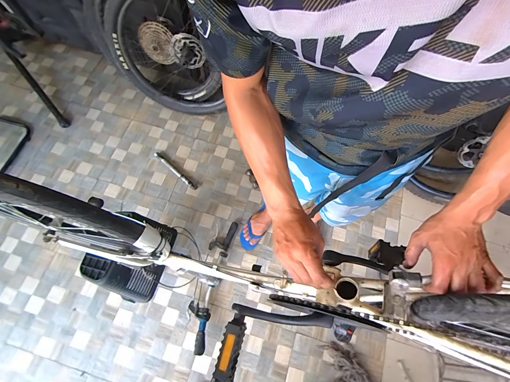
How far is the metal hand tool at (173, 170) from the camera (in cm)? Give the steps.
Edge pixels: (155, 152), (196, 189)
Real size across the line of sight ≈ 29.8 cm
Size in pixels = √((196 − 155)² + (189 − 152)²) = 55 px
Focal length ≈ 250 px
Distance = focal length × real size ÷ size in pixels = 250 × 29.8 ÷ 55 = 135.5 cm
